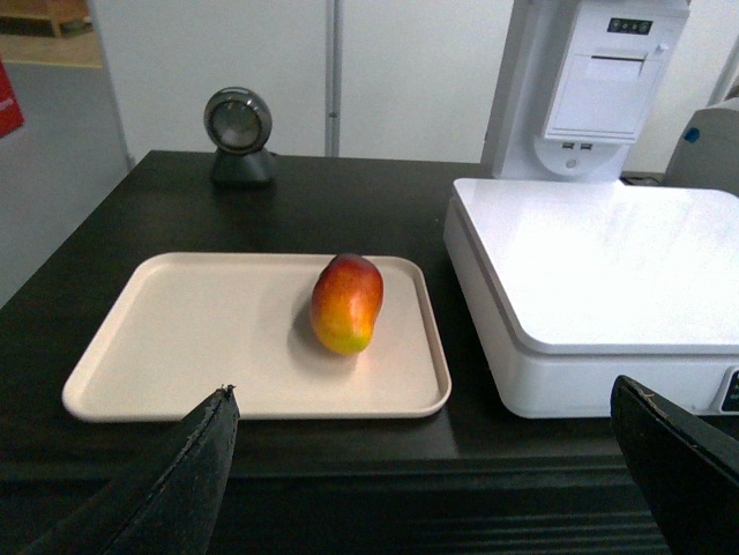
So how far away from us is the spot at pixel [713, 143] in this picture? (Unit: mm) 671
Estimate how far from the lens the tray at [184, 335] is. (Unit: mm) 421
